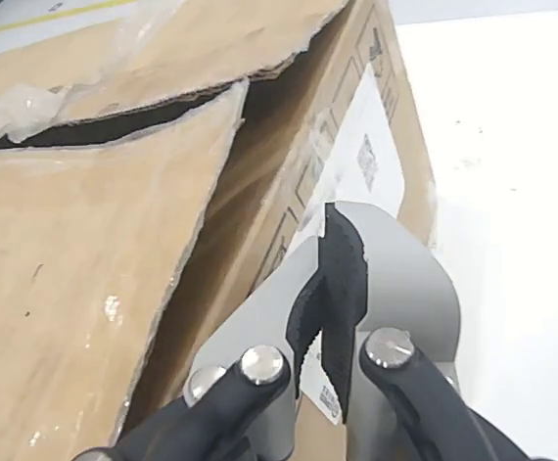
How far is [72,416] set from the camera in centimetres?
10.9

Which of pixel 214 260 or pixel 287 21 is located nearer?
pixel 214 260

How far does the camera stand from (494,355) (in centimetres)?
23.5

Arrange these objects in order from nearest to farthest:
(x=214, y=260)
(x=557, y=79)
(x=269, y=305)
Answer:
1. (x=269, y=305)
2. (x=214, y=260)
3. (x=557, y=79)

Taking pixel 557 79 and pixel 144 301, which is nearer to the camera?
pixel 144 301

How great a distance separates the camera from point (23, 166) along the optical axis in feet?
0.624

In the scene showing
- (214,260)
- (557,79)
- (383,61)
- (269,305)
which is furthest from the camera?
(557,79)

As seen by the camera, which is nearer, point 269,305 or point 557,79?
point 269,305

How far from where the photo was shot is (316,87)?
0.523 feet

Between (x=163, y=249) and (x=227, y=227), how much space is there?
0.75 inches

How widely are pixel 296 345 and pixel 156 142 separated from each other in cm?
9.4

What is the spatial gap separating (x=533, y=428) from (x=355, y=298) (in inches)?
6.68

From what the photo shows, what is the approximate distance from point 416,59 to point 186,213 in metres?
0.367

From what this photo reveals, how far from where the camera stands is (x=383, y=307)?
0.090 metres

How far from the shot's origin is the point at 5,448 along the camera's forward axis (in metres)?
0.112

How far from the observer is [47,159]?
0.186 metres

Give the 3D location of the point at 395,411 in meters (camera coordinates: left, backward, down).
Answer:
(-0.019, -0.077, 0.031)

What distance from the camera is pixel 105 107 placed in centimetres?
18.4

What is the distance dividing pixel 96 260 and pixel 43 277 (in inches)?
0.75

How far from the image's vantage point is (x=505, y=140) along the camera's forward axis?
324 millimetres

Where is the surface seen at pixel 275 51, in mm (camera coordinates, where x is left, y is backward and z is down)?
(2, -159, -59)

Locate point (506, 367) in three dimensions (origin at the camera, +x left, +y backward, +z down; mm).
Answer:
(-115, -229, 72)

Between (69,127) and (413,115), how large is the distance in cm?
16.4
